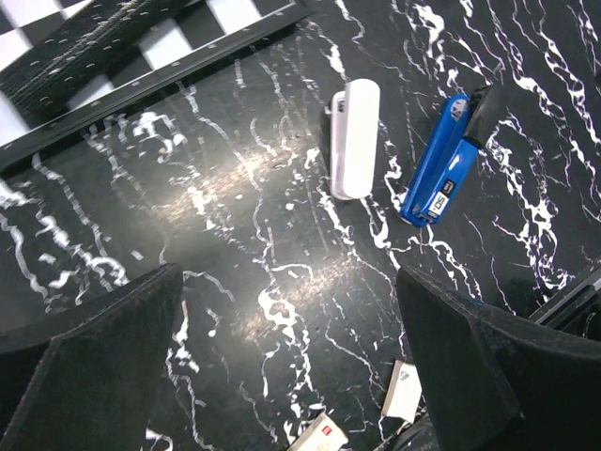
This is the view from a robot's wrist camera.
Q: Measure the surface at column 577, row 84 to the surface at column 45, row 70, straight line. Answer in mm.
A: 565 mm
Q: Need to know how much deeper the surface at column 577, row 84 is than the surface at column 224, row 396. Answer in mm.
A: 116 mm
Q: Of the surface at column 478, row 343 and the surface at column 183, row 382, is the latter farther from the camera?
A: yes
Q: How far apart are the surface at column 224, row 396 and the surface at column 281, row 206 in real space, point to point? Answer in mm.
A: 183 mm
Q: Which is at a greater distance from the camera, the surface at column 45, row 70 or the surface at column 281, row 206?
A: the surface at column 281, row 206
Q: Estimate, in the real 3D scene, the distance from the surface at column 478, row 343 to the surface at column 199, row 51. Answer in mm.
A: 316 mm
